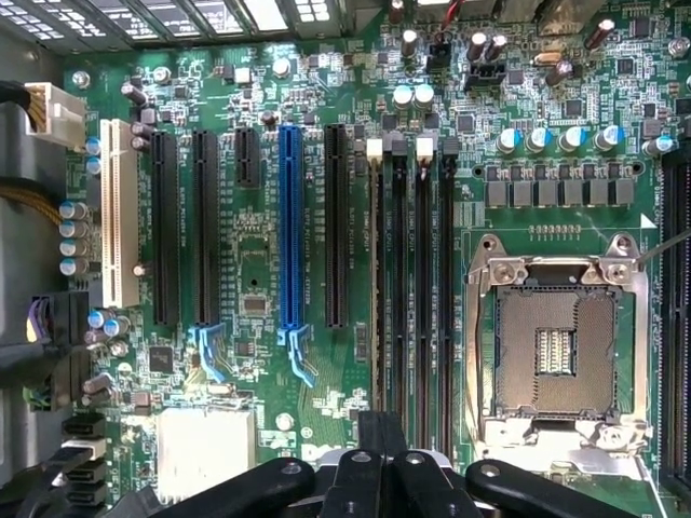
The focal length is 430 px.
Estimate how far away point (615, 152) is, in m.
0.182
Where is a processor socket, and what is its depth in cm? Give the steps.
Pixel: (556, 345)
Edge pixels: (557, 256), (557, 462)
Size in the image = 462 - 256 = 206 px
Real size ~ 8.8 cm
Depth = focal length * real size / size in the image = 430 * 8.8 / 206 = 18.4 cm
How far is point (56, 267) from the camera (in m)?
0.208
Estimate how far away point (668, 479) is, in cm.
17.9
